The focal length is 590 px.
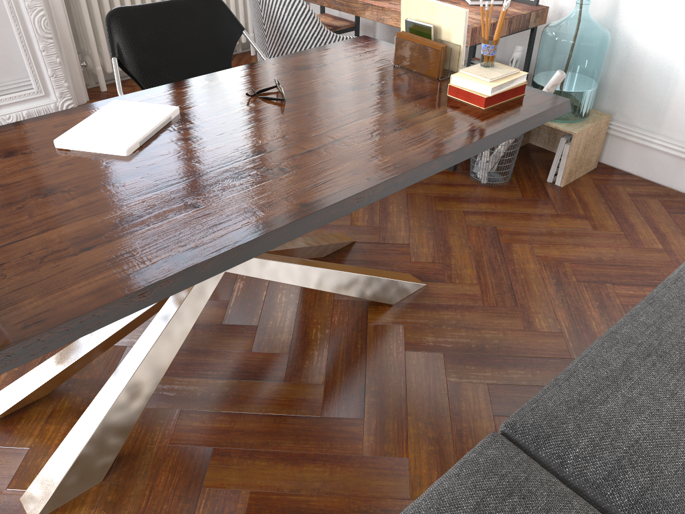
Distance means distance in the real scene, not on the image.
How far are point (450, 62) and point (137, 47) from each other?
1.32 meters

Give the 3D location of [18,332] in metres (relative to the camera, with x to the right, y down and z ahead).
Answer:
(-0.57, 0.11, 1.05)

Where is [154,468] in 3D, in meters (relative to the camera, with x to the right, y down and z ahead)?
(-0.54, 0.57, 1.69)

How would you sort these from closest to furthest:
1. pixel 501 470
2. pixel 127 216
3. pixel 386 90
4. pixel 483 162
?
1. pixel 501 470
2. pixel 127 216
3. pixel 386 90
4. pixel 483 162

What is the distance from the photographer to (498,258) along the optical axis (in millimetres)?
2533

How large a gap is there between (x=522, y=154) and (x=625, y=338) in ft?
6.39

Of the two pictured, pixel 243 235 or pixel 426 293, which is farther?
pixel 426 293

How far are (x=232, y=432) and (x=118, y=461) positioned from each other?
330 mm

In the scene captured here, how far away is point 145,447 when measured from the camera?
175 centimetres

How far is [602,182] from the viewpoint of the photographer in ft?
10.1

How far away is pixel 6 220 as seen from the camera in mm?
1344

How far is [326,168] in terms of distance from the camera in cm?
156

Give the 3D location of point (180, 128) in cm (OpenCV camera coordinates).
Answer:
(-48, -42, 176)

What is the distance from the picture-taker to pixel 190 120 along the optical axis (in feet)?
5.94

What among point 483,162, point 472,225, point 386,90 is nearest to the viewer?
point 386,90

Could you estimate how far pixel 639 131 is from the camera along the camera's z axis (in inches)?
121

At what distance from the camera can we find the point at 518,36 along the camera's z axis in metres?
3.38

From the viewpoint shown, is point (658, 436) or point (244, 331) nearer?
point (658, 436)

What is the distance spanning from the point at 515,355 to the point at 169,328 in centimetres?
116

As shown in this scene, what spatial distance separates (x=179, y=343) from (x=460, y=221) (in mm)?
1491

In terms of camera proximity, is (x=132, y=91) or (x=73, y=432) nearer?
(x=73, y=432)

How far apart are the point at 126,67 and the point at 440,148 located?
1.51 meters

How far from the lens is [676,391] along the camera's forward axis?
1.42m
